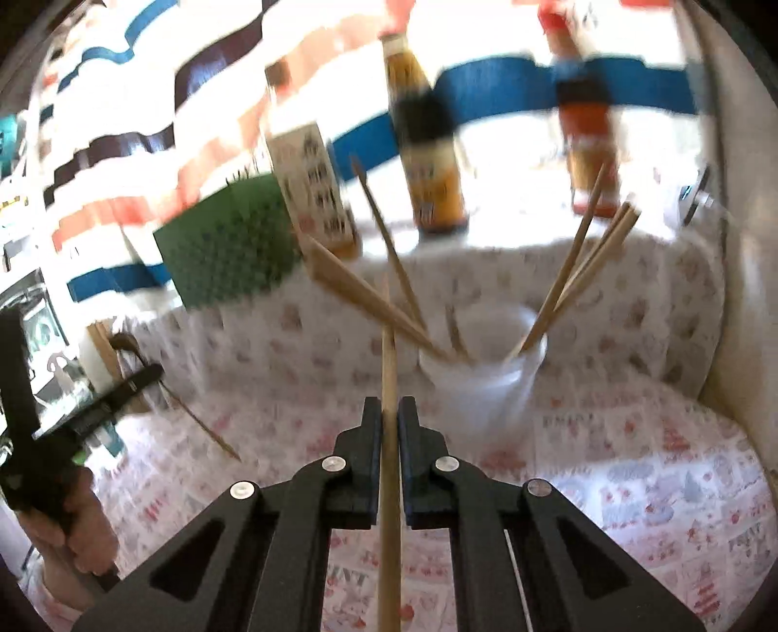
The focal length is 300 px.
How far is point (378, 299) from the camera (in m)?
0.15
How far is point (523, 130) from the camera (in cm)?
19.2
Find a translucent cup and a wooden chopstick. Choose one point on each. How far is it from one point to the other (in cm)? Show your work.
Translucent cup: pixel (485, 398), depth ≈ 19.4 cm
Wooden chopstick: pixel (539, 327), depth ≈ 17.9 cm
Difference across the image ≈ 5.9 cm
Depth difference = 19.4 − 17.9 = 1.5 cm
Distance = √(difference across the image² + depth difference²) = √(5.9² + 1.5²) = 6.1 cm
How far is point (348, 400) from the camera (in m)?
0.34
